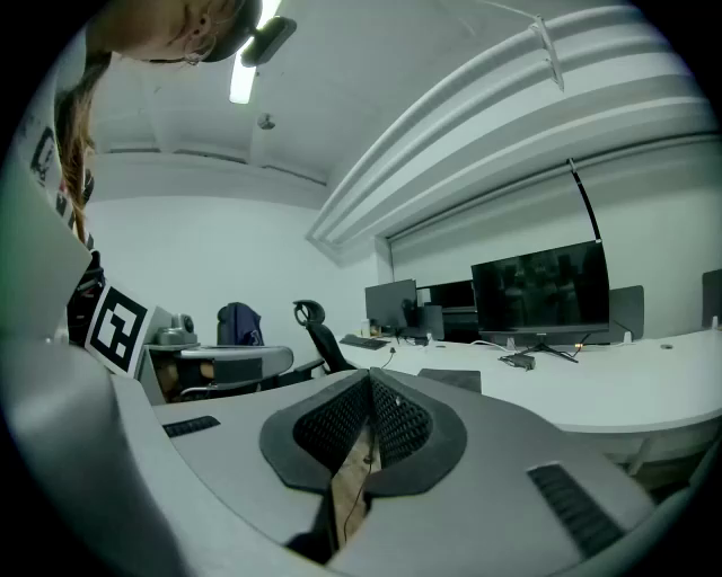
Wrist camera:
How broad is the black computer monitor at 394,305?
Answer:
about 35.4 cm
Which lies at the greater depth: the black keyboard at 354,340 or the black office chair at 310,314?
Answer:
the black keyboard
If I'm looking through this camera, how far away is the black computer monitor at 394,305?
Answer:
about 128.5 cm
